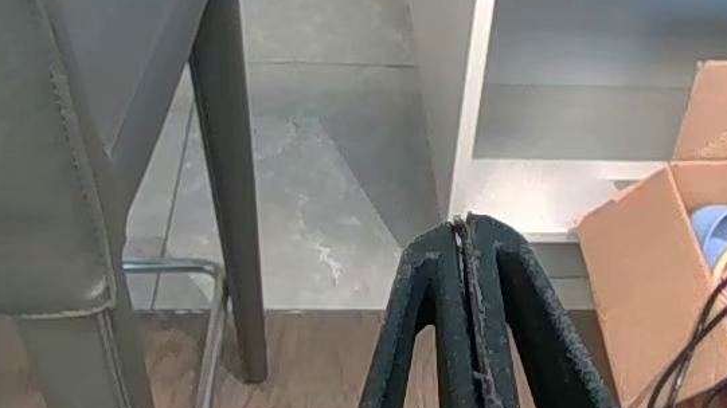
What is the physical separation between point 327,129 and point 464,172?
0.46 metres

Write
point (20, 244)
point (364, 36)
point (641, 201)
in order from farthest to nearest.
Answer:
1. point (364, 36)
2. point (641, 201)
3. point (20, 244)

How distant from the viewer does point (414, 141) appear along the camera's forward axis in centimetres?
134.5

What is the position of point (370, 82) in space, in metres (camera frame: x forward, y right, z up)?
(1.472, 0.010, 0.201)

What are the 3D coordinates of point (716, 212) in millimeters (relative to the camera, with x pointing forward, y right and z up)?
(946, 391, -10)

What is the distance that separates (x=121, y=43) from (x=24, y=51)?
0.521 feet

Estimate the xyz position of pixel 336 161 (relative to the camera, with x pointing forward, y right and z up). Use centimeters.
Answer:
(129.7, -4.1, 6.1)

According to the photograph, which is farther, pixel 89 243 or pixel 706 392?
pixel 706 392

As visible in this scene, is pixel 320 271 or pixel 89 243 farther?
pixel 320 271

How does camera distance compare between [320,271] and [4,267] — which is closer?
[4,267]

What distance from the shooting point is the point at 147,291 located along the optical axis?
3.565ft

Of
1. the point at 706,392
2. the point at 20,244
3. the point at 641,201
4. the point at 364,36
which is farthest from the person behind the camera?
the point at 364,36

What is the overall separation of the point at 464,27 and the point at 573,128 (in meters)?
0.36

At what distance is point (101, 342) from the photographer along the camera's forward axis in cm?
35.5

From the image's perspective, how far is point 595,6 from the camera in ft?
3.99

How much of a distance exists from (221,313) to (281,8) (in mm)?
849

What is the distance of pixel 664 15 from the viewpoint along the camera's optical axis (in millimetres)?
1223

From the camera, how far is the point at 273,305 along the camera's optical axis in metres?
1.07

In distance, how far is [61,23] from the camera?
11.20 inches

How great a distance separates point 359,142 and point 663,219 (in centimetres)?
55.2

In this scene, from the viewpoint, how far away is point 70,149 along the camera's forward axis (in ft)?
0.98

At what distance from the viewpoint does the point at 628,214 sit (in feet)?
3.11

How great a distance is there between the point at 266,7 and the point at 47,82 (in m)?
1.42
